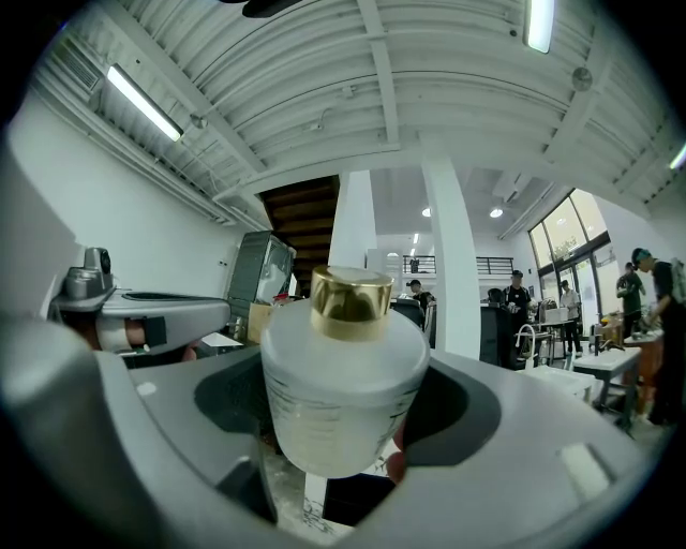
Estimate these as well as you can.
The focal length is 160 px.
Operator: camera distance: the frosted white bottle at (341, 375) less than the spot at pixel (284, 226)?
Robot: yes
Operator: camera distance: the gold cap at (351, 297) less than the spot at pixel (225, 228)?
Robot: yes
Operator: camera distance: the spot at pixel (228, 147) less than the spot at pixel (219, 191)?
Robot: yes
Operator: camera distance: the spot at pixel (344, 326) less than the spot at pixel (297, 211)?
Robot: yes
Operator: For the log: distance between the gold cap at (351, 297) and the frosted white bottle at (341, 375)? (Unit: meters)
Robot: 0.03
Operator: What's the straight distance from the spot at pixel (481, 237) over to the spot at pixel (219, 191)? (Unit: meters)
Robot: 7.84
